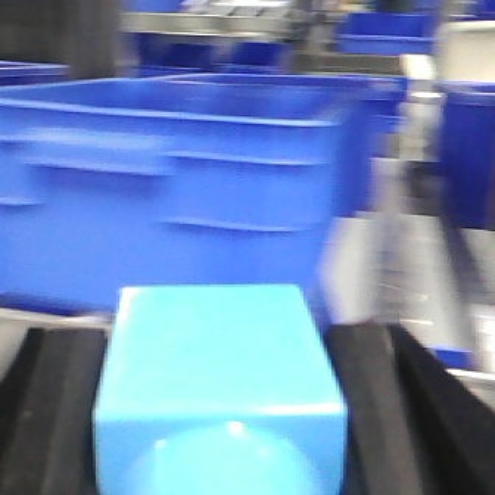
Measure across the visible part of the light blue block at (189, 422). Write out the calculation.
True span ≈ 3.1 cm
Edges: (95, 422), (346, 422)
Span in pixels = 346 - 95 = 251 px
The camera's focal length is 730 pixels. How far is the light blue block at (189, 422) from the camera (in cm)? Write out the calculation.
Distance from the camera = focal length · true span / span in pixels = 730 · 3.1 / 251 = 9.0 cm
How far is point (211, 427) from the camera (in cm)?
8.9
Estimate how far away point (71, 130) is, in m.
0.541
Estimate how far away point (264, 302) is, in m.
0.115
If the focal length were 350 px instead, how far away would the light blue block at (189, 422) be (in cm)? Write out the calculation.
Distance from the camera = focal length · true span / span in pixels = 350 · 3.1 / 251 = 4.3 cm
